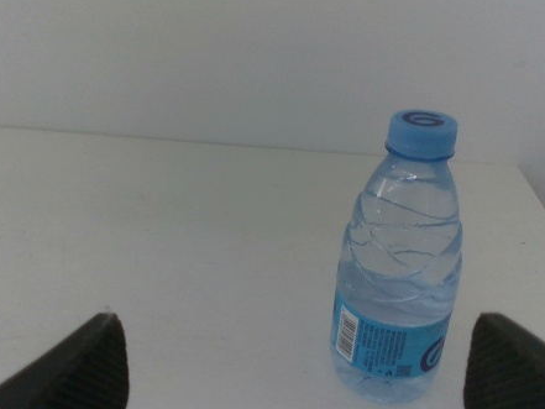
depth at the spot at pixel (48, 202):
49.2 centimetres
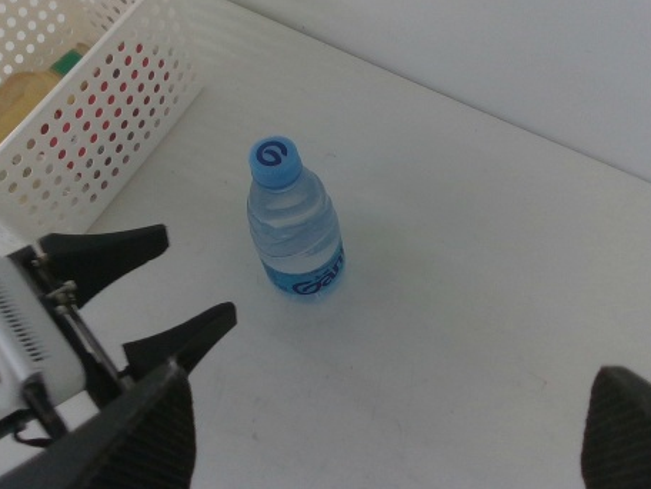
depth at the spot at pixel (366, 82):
63.7 centimetres
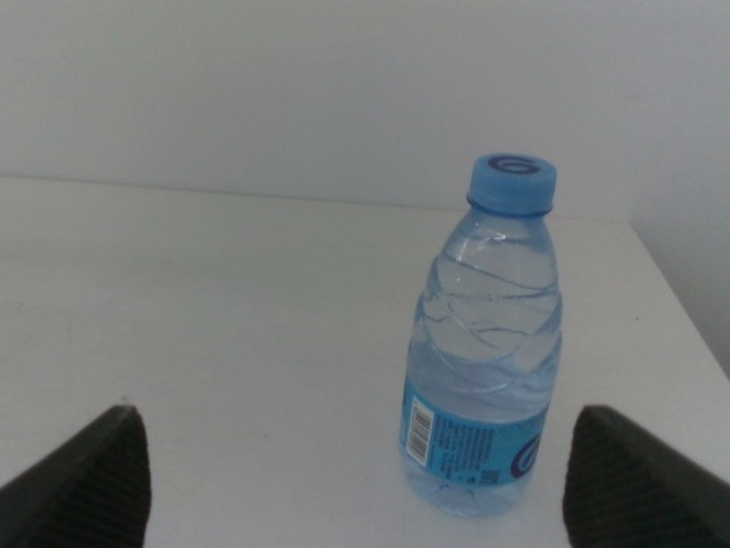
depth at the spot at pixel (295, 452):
34.5 centimetres
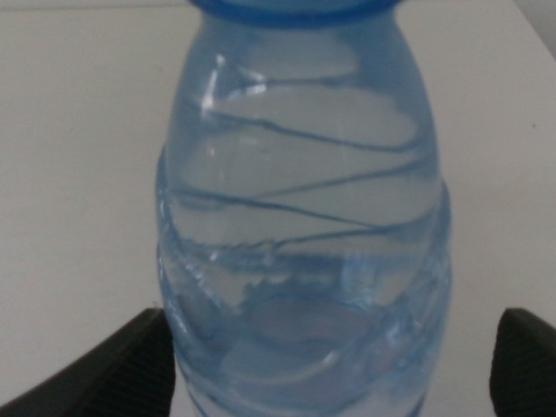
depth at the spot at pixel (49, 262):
23.2 centimetres
